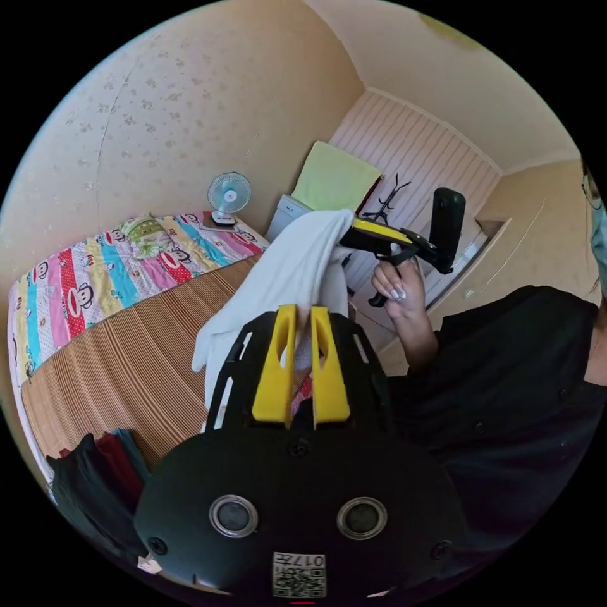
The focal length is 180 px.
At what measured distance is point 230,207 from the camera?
4.242 ft

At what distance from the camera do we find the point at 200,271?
3.259 ft

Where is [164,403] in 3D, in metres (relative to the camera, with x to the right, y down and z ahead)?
(-0.549, 0.366, 0.497)

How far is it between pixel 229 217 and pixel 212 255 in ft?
1.891

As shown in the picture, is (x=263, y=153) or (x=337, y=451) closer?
(x=337, y=451)

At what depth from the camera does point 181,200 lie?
1.106m

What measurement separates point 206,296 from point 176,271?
27.4 centimetres

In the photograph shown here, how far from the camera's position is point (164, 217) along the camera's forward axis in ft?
3.457

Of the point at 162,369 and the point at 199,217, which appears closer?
the point at 162,369

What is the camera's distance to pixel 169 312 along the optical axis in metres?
0.738

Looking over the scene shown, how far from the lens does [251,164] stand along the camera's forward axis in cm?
136.6

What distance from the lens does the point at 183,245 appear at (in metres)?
1.040

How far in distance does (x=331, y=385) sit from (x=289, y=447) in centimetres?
3.3

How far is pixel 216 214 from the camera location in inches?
54.75

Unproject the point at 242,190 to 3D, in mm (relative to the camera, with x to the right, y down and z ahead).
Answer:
(-521, -962, 1198)

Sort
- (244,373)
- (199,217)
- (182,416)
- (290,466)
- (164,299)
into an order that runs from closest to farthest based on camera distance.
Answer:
(290,466) → (244,373) → (182,416) → (164,299) → (199,217)

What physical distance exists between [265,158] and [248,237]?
919 millimetres

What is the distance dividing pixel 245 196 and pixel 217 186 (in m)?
0.244

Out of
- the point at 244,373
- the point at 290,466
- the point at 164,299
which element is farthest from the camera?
the point at 164,299

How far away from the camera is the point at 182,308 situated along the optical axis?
79.2 centimetres

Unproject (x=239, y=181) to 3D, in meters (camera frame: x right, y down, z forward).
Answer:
(-0.532, -1.000, 1.132)

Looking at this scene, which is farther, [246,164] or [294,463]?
[246,164]

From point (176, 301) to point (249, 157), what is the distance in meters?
1.488
